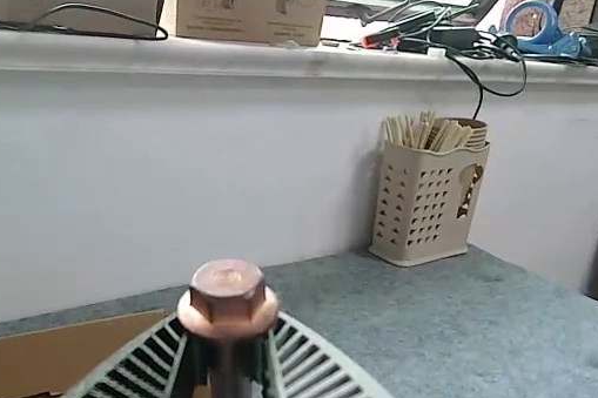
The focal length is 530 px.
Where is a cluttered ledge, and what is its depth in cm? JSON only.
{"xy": [340, 56], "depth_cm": 60.4}
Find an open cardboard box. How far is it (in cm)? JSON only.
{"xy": [47, 370], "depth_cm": 41.3}
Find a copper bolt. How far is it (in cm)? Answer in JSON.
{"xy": [226, 290], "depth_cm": 10.9}
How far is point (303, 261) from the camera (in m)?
0.707
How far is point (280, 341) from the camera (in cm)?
10.8
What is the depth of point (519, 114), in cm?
81.6
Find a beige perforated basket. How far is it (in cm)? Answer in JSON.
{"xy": [429, 199], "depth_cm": 69.0}
